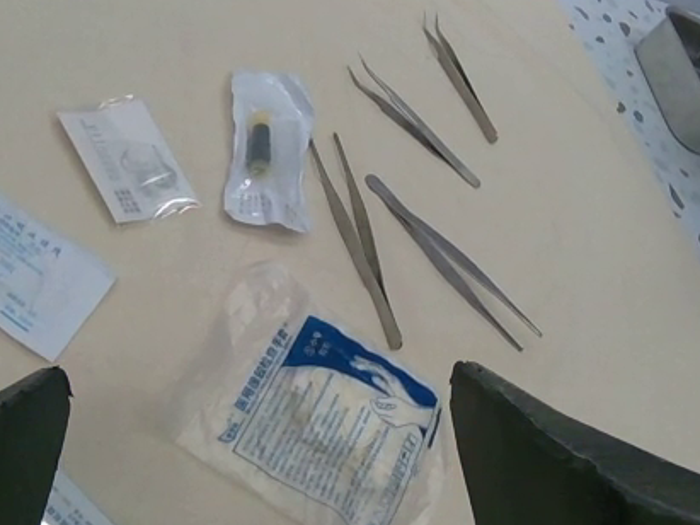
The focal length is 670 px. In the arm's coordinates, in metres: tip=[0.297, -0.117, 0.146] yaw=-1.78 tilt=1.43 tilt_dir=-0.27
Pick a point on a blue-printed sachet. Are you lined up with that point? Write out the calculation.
Blue-printed sachet: at (312, 423)
Going straight down, the gripper lands at: (129, 506)
Gap right in the picture ≈ 0.075 m
Gap up in the picture ≈ 0.041 m
Picture right, in the arm's axes = (cos(yaw), sin(yaw)) = (cos(-1.78), sin(-1.78)) = (-0.208, -0.978)
Picture up, in the arm's axes = (-sin(yaw), cos(yaw)) = (0.978, -0.208)
Move = gap right × picture right + gap up × picture up = 0.075 × (-0.208, -0.978) + 0.041 × (0.978, -0.208) = (0.024, -0.082) m
New position = tip + move = (0.297, -0.117) + (0.024, -0.082) = (0.321, -0.199) m
Length of the move = √(0.024² + (-0.082)²) = 0.085 m
Lined up (within 0.02 m)? 0.085 ≥ 0.02, so no
